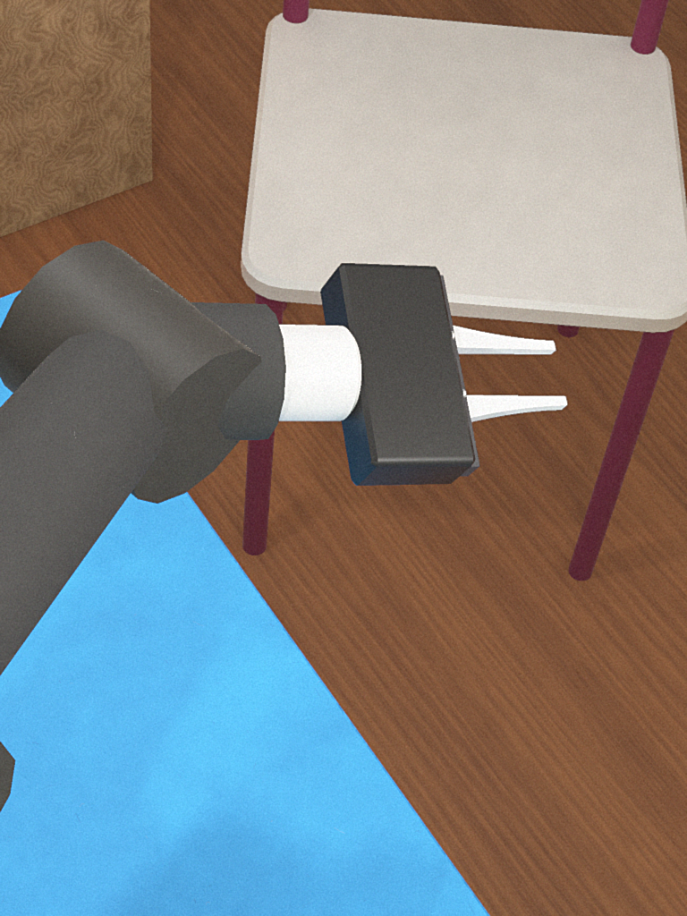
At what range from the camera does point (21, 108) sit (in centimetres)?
212.4

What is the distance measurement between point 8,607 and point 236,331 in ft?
0.785

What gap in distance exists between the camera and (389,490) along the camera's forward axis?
206.1 cm

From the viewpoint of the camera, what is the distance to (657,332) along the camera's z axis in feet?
5.461

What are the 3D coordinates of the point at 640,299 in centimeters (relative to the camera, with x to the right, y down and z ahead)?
(28.3, -15.1, 164.7)

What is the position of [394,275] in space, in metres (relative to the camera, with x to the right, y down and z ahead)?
(0.027, -0.098, 0.924)

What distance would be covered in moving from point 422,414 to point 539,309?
0.762 m

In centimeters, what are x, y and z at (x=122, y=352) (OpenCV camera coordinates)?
(-10.4, -4.9, 80.9)

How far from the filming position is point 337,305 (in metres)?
0.918

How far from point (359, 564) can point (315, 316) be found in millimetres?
387

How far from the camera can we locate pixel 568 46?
1.872 metres

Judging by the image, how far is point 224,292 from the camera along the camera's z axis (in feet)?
7.342

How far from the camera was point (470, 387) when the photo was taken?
2.170 metres

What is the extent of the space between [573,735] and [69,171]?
0.982 m

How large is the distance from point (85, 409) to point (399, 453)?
0.616ft

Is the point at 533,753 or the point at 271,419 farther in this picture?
the point at 533,753

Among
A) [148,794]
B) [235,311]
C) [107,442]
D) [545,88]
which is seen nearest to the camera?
[107,442]

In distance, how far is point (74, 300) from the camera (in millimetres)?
832

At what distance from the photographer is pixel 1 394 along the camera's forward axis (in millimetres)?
1252

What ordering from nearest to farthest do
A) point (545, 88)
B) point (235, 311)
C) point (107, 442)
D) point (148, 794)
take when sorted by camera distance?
point (107, 442), point (235, 311), point (148, 794), point (545, 88)

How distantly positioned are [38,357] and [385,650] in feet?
3.728

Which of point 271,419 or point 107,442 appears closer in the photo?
point 107,442
